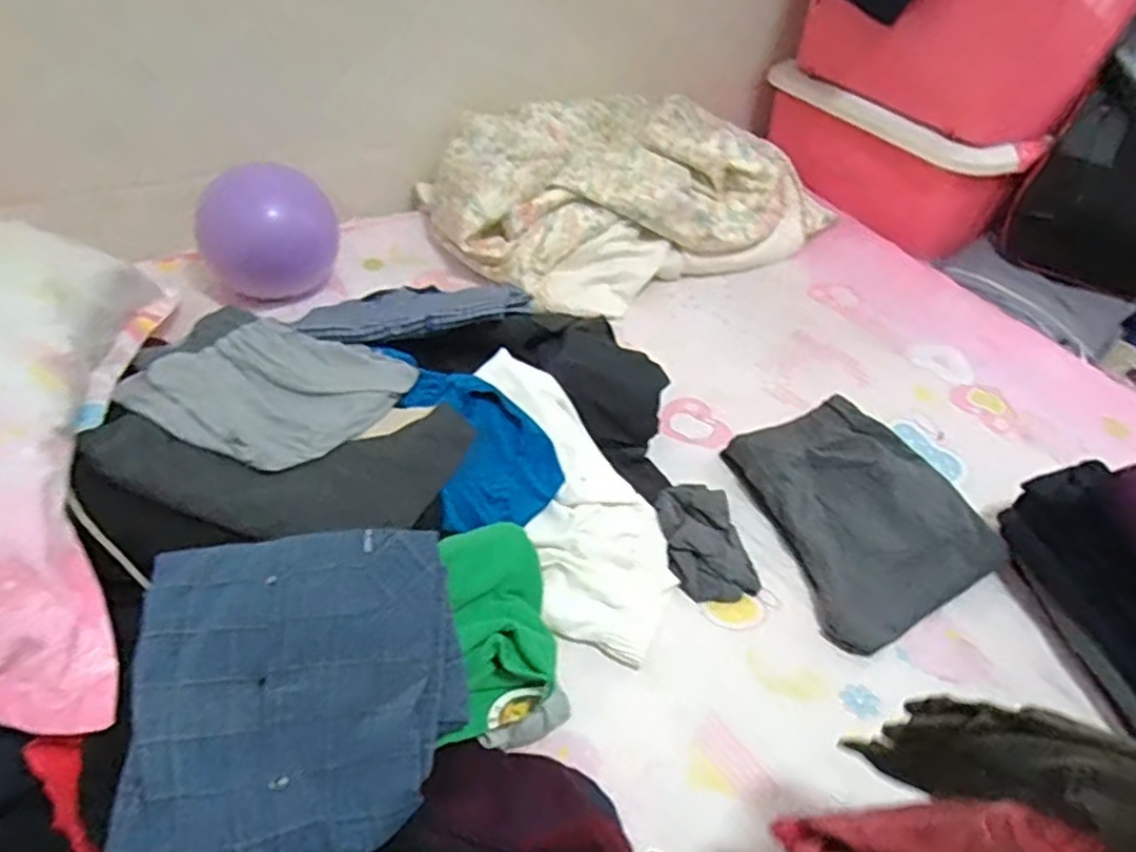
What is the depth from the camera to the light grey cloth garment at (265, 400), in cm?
76.6
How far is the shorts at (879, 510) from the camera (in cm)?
88.8
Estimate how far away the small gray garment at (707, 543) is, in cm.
84.9
